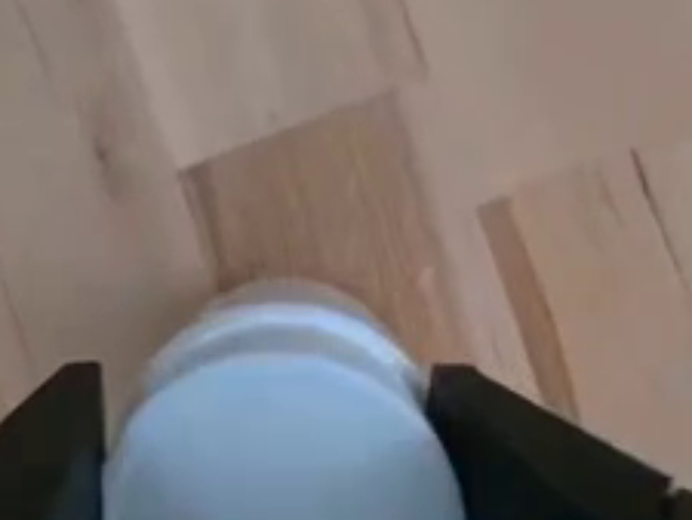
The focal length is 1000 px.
Question: For this image, determine the depth of the point at [96, 189]. Give it in cm.
Answer: Approx. 16.6 centimeters

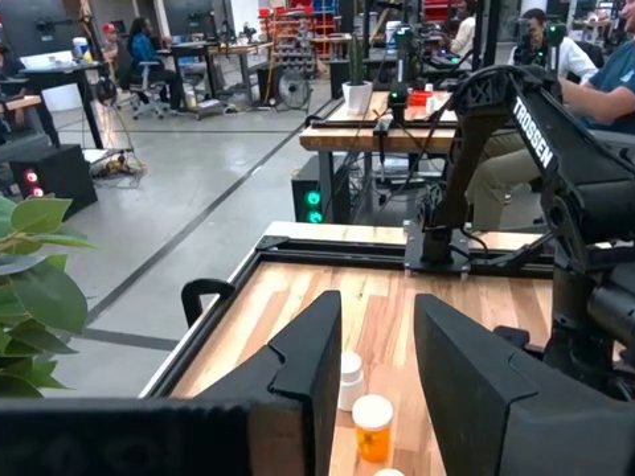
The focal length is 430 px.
Question: For this image, determine the depth of the point at [5, 86]. Give it in cm.
Answer: Approx. 348.1 centimeters

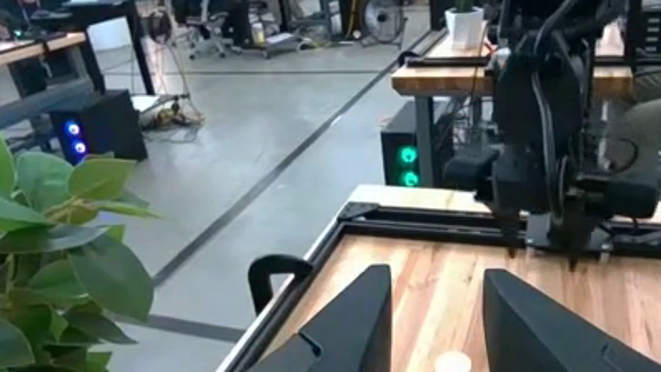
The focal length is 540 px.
Question: For this image, determine the depth of the point at [54, 371]. Give it in cm.
Answer: Approx. 22.9 centimeters

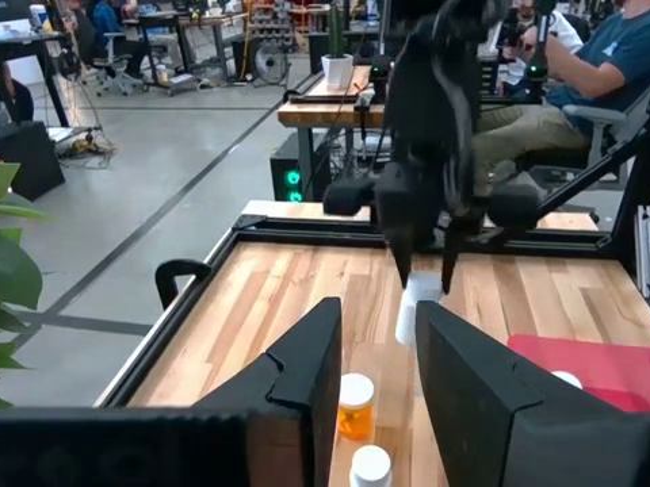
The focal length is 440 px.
Question: For this image, determine the depth of the point at [79, 137]. Give it in cm.
Answer: Approx. 422.9 centimeters

